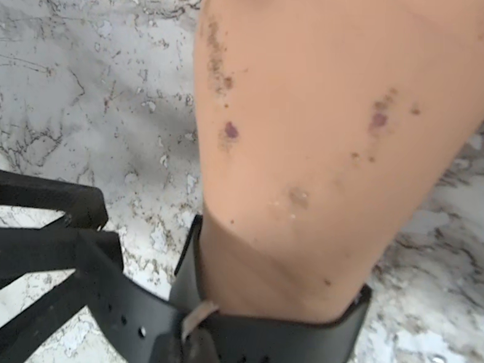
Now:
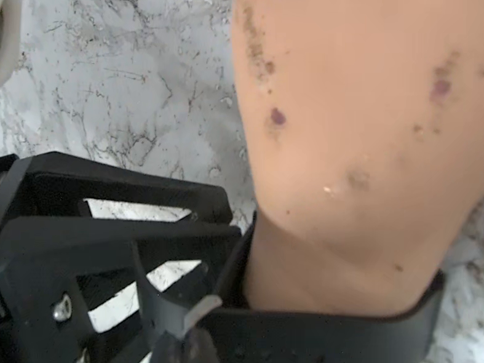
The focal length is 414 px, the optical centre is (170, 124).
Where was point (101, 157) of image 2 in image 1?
out of view
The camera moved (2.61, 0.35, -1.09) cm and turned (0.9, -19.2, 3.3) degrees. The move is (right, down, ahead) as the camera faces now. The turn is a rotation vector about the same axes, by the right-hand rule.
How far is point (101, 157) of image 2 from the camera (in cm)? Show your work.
In image 1: out of view, so can't triangulate
Depth by eye: about 28.9 cm
